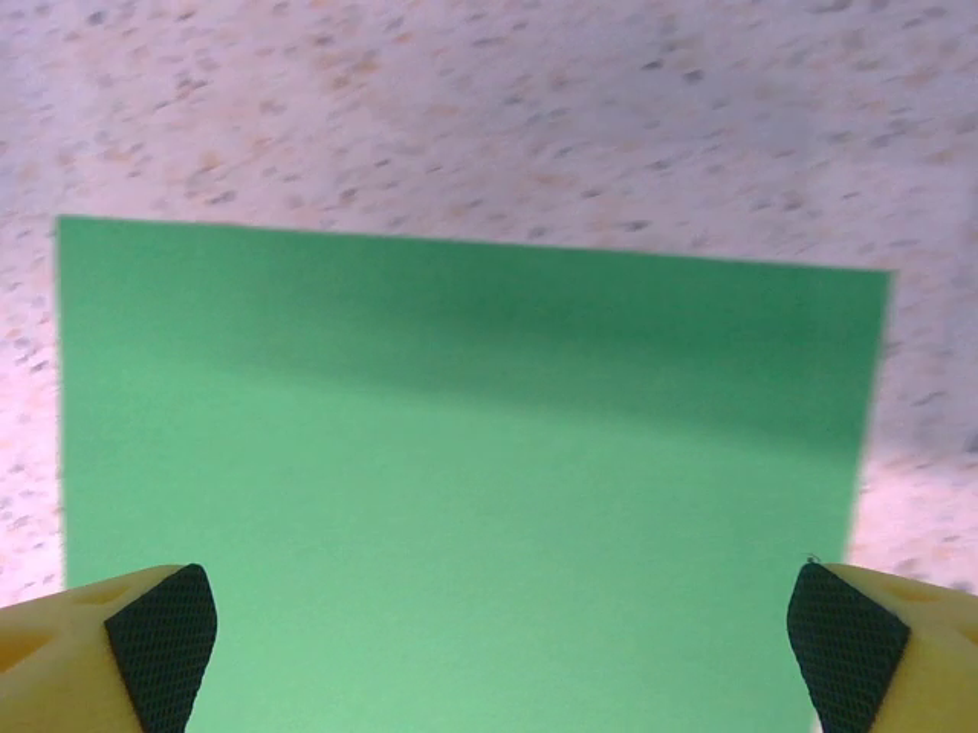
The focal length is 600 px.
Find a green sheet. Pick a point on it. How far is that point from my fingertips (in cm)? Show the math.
Where the fingertips would meet: pixel (500, 594), depth ≈ 9.3 cm
Green sheet: pixel (486, 489), depth ≈ 13.9 cm
Forward = object depth - fingertip depth = 13.9 - 9.3 = 4.6 cm
Right of the fingertips ≈ -0.2 cm
Down from the fingertips ≈ -0.7 cm
Distance = sqrt(forward^2 + right^2 + down^2) = sqrt(4.6^2 + (-0.2)^2 + (-0.7)^2) = 4.7 cm
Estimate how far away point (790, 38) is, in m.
0.116
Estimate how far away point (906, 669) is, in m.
0.068
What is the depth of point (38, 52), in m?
0.147
